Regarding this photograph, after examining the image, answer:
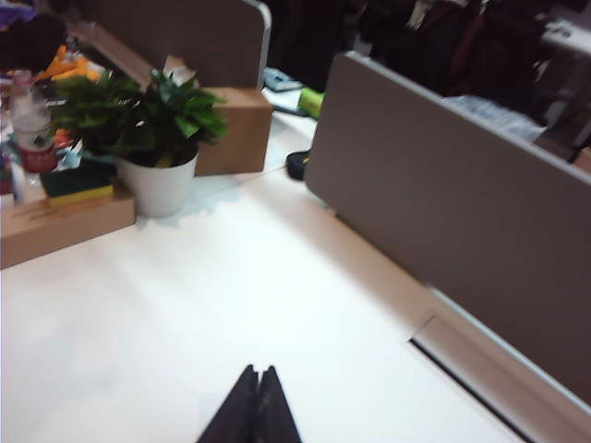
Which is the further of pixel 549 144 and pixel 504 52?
pixel 549 144

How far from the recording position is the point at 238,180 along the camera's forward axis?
99.5cm

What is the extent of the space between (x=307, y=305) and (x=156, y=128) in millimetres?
416

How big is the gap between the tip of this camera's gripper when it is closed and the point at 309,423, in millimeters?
560

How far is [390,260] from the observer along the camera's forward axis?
88.6cm

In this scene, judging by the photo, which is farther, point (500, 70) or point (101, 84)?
point (500, 70)

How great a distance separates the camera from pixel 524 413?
2.214ft

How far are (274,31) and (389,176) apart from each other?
57.3 centimetres

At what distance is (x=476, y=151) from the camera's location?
0.662 metres

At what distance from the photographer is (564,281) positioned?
2.082 feet

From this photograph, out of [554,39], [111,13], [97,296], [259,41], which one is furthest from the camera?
[554,39]

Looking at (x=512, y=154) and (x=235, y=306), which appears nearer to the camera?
(x=512, y=154)

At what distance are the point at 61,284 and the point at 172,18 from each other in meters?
0.782

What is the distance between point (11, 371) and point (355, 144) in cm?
67.0

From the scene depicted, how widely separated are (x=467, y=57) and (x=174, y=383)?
173.2cm

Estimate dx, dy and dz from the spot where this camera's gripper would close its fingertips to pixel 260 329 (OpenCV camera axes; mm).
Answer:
(-57, 145, 601)

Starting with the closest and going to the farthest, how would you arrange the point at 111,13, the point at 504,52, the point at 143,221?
the point at 143,221, the point at 111,13, the point at 504,52

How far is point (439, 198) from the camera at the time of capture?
2.426ft

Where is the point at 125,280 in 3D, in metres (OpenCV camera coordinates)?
(-0.300, 0.102, 0.719)

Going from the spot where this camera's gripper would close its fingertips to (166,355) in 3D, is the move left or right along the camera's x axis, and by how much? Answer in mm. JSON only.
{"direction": "left", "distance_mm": 192}

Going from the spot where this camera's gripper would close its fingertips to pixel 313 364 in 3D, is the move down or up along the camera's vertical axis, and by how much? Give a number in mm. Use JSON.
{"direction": "down", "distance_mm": 191}

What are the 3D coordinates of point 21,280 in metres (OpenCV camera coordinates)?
(-0.450, 0.097, 0.680)

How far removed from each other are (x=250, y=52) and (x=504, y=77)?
81.76 inches

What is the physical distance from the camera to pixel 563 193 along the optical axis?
592 millimetres

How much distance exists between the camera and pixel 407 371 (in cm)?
69.1

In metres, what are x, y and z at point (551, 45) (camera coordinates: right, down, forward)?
(1.726, -1.202, 2.895)

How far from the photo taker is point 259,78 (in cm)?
97.6
